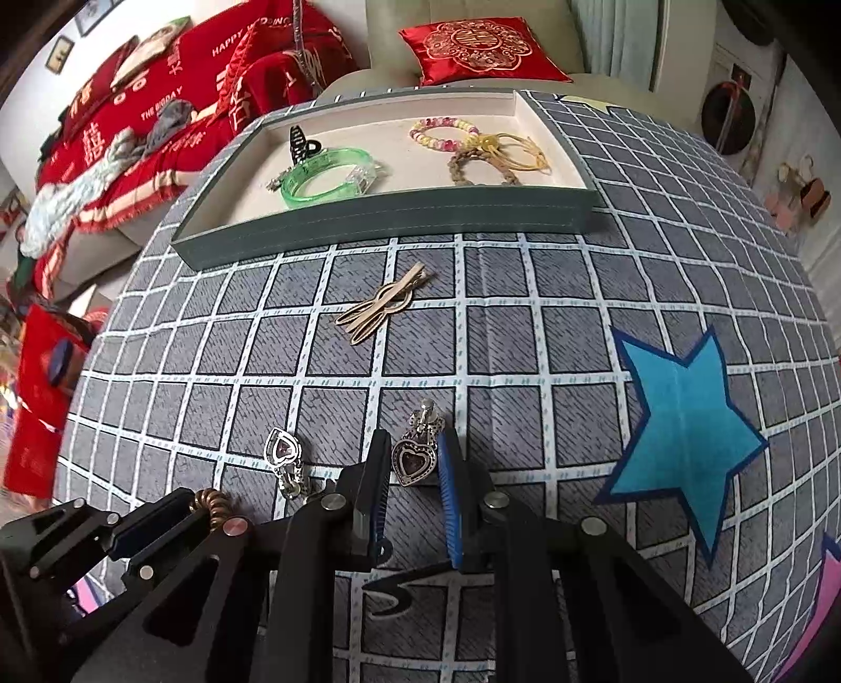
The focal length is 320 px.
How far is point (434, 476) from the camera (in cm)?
12.8
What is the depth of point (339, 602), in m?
0.11
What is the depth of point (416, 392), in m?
0.15
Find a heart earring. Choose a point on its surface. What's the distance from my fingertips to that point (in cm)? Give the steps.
Where the fingertips would meet: at (414, 448), depth ≈ 12.9 cm
Heart earring: at (416, 459), depth ≈ 12.7 cm
Forward = object depth − fingertip depth = 12.7 − 12.9 = -0.2 cm
Right of the fingertips ≈ 0.1 cm
Down from the fingertips ≈ 0.4 cm
Straight-line distance = √(forward² + right² + down²) = √((-0.2)² + 0.1² + 0.4²) = 0.5 cm
